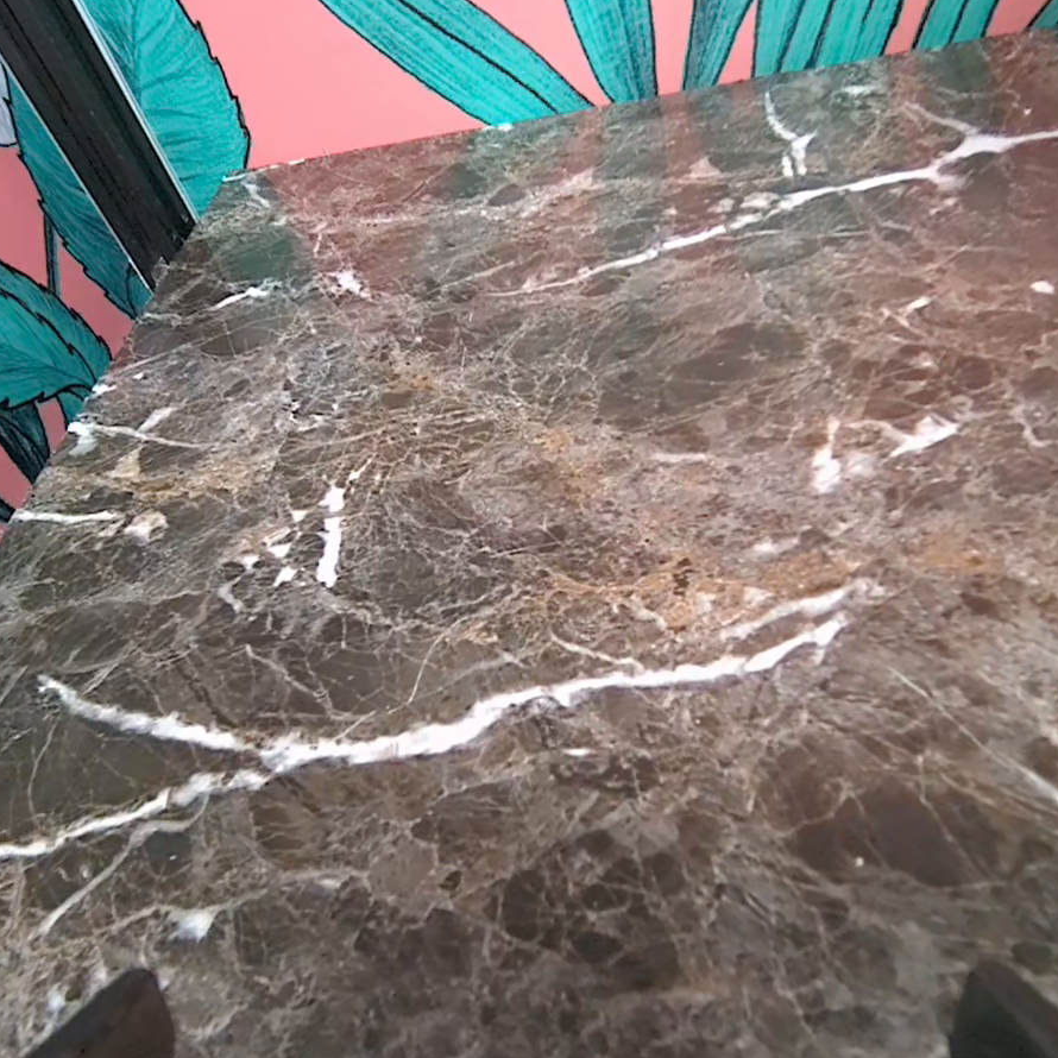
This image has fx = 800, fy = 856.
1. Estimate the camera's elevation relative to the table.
It's 16.7 centimetres up.
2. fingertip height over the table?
The drop is 6.4 centimetres.
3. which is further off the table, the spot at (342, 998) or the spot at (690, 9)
The spot at (690, 9) is higher.
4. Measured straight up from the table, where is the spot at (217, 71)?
Its height is 4.3 centimetres.
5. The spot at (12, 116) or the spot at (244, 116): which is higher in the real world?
The spot at (12, 116) is higher.
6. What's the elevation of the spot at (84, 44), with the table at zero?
It's 6.7 centimetres up.
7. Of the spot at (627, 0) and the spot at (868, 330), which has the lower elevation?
The spot at (868, 330) is lower.
